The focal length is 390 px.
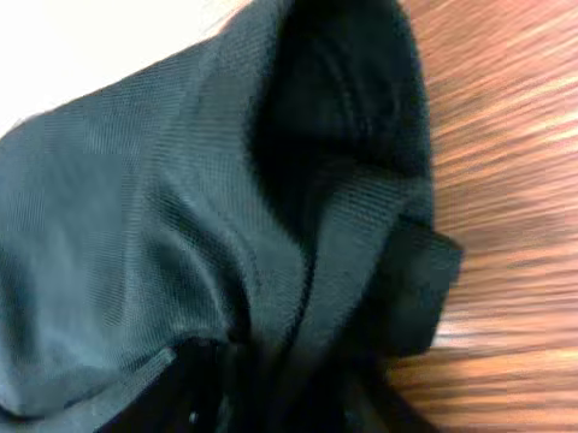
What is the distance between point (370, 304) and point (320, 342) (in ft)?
0.046

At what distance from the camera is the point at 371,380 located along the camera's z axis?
0.232 ft

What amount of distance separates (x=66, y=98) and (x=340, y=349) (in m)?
0.121

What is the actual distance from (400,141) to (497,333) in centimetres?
4.4

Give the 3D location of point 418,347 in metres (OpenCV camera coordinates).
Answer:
(0.028, 0.028, 0.084)

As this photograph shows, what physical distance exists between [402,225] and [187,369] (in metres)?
0.050

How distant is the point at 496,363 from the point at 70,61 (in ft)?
0.482

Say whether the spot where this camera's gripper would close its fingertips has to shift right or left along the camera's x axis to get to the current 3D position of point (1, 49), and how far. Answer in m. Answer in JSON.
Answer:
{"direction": "left", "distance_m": 0.105}

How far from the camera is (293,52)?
0.079m

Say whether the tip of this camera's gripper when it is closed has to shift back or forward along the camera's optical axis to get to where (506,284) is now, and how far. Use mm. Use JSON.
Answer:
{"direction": "back", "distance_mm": 18}

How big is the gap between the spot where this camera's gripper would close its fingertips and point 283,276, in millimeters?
28

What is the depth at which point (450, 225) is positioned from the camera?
0.260 ft

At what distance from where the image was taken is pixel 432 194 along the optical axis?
79 mm

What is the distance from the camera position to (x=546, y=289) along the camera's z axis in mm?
74

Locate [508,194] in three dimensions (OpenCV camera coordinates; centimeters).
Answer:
(4.0, -0.4, 7.3)

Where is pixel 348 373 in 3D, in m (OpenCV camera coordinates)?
(0.011, 0.030, 0.074)

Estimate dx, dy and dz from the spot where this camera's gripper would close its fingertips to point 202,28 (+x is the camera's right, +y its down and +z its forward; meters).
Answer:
(-0.018, -0.082, 0.003)

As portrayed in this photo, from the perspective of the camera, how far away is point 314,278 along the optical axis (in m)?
0.077

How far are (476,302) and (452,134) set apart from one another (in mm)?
34

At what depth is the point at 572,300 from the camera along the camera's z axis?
72 mm

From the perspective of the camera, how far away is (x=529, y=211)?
0.072 meters

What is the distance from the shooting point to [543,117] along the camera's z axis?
0.069 meters
